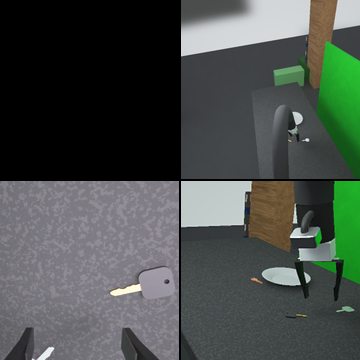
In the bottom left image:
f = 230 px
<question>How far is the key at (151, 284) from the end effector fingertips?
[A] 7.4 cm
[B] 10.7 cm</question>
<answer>A</answer>
